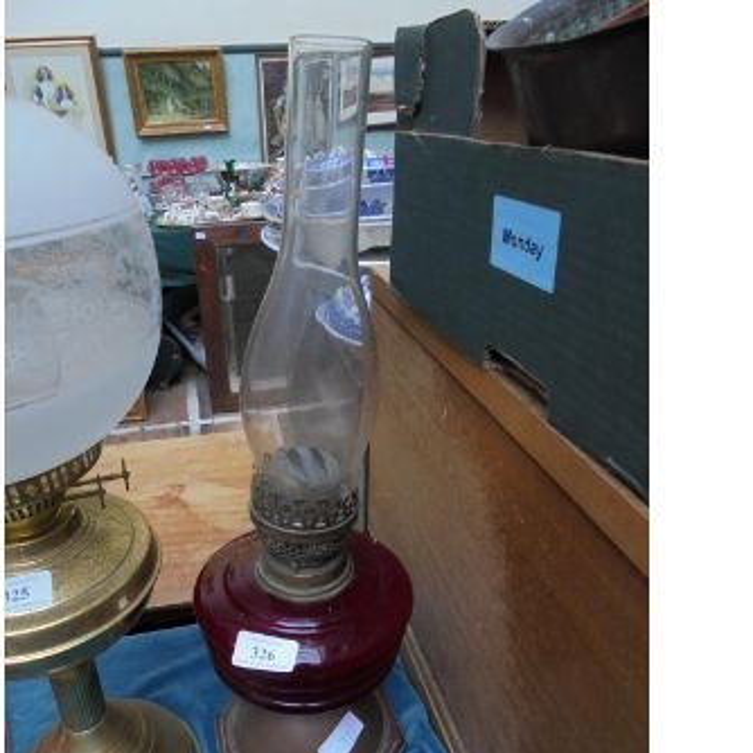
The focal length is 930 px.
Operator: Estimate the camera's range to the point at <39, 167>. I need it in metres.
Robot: 0.46 m
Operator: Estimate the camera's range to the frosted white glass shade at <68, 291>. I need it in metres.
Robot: 0.48 m
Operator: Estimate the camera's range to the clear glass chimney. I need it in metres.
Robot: 0.66 m
